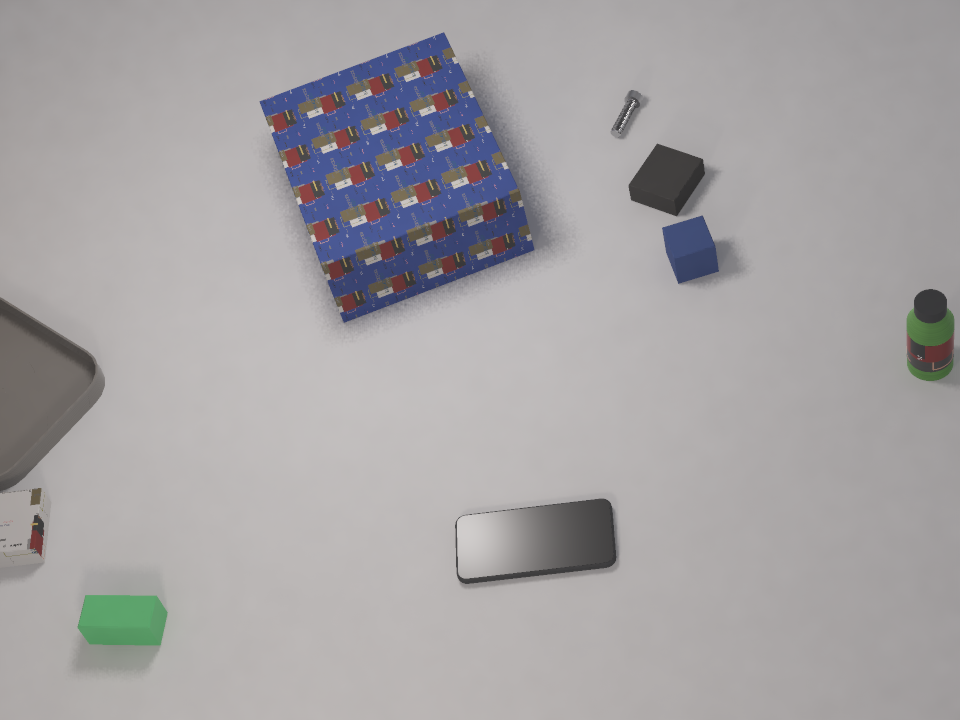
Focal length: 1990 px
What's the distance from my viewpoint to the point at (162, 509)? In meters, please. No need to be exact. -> The z-distance from the camera to the point at (162, 509) is 2.0 metres.
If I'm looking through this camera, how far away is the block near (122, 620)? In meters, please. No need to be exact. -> From the viewpoint of this photo, the block near (122, 620) is 1.9 metres away.
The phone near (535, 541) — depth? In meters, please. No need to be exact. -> From where the picture was taken, the phone near (535, 541) is about 1.9 metres away.
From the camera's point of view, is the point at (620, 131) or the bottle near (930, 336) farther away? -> In terms of distance to the camera, between the bottle near (930, 336) and the point at (620, 131) the larger belongs to the point at (620, 131).
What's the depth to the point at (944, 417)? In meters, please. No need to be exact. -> The z-distance from the camera to the point at (944, 417) is 1.9 metres.
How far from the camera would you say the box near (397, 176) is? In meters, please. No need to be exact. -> Seen from the camera, the box near (397, 176) lies at a depth of 2.0 metres.
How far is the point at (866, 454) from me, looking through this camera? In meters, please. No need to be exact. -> Seen from the camera, the point at (866, 454) lies at a depth of 1.9 metres.
